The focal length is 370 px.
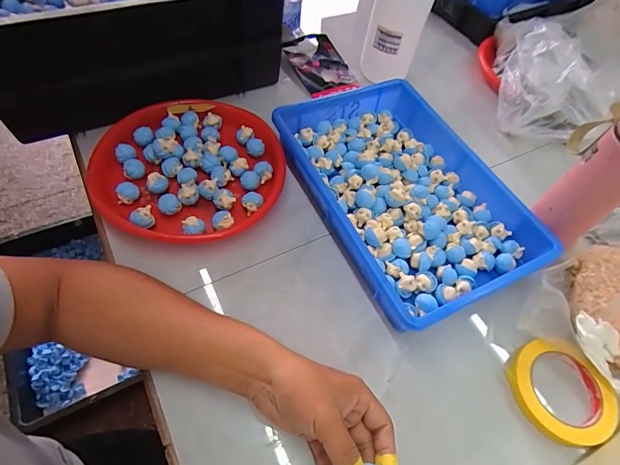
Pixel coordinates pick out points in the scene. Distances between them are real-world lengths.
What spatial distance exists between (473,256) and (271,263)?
0.872 ft

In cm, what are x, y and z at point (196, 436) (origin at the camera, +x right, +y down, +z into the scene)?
(-11.2, 20.2, 37.1)

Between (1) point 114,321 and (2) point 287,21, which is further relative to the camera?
(2) point 287,21

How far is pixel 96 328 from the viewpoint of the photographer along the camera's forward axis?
0.355 m

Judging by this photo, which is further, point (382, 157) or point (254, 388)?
point (382, 157)

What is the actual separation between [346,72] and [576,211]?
0.441m

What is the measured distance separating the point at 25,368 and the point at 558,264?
121.6cm

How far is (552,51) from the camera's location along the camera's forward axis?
0.585m

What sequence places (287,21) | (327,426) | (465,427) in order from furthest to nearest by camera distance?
(287,21), (465,427), (327,426)

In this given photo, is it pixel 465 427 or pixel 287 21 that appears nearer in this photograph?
pixel 465 427

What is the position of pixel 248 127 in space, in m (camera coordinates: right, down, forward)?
(-0.092, -0.157, 0.562)

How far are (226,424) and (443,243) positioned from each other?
1.114ft

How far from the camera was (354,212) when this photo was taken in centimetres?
51.9

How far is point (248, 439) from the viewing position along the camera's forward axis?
36.9cm

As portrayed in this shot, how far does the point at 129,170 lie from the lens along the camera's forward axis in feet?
1.654

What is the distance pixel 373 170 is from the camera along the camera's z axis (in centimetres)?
52.4

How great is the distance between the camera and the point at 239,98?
0.645 metres

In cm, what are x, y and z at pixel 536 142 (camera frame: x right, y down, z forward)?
(39.7, -15.8, 65.7)

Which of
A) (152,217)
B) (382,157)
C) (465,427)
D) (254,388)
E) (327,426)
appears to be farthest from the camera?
(382,157)

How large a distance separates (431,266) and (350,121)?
0.890 feet

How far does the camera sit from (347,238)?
18.18 inches

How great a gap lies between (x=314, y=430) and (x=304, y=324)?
5.55 inches

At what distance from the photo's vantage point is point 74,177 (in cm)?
136.3
